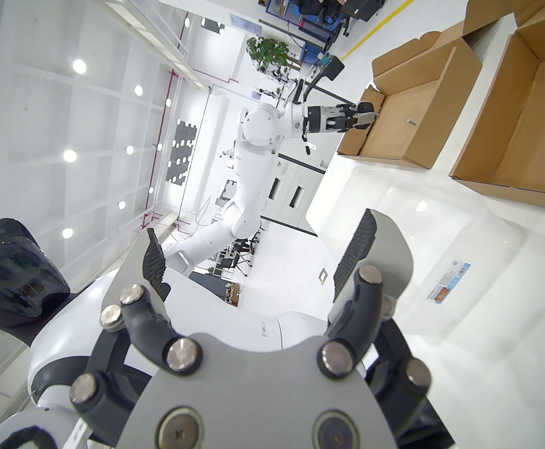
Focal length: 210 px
What distance separates point (236,11) from the camera?
12.0 feet.
Judging by depth only, is point (370,321) nearer to the viewer than point (114,257)? Return a boolean.
True
Say how far point (475,186) is from point (185,15).
21.3 feet.
Depth reading at point (185,15)?
14.2 feet.
Point (249,55) or point (279,15), farther from camera?
Point (249,55).
